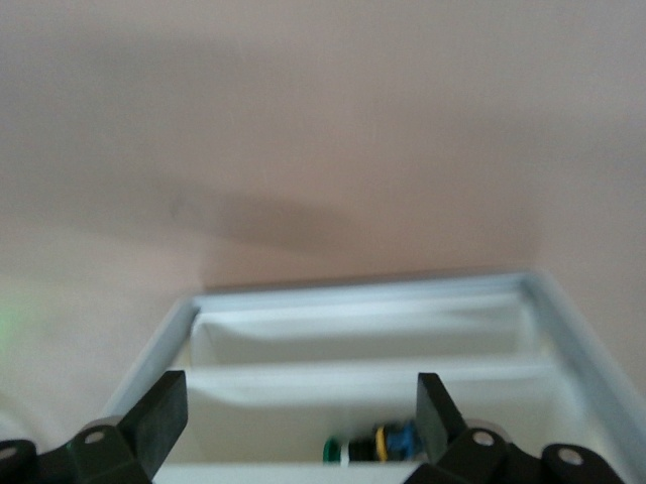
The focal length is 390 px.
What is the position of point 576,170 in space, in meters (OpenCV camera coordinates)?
(0.161, -0.049, 0.250)

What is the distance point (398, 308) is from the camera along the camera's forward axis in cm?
29.7

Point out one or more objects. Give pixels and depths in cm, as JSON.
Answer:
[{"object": "drawer", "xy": [363, 378], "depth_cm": 24.3}]

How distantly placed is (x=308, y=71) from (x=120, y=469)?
0.723 ft

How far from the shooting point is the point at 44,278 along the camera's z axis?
34.8 cm

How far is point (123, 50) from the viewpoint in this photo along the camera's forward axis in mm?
244

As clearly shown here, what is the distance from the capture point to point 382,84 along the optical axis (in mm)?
237

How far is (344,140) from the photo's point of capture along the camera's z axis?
0.841 feet

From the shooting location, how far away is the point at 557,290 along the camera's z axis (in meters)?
0.28

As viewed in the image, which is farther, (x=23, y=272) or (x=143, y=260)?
(x=23, y=272)

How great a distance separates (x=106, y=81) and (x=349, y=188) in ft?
0.57

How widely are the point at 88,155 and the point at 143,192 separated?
0.04 metres

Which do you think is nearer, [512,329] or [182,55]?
[182,55]

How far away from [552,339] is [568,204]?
91mm

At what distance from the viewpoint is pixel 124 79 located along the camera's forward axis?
252 mm

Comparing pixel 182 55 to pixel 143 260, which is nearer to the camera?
pixel 182 55

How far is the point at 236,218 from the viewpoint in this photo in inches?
11.63

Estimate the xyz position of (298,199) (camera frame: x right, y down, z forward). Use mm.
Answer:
(-20, -34, 281)
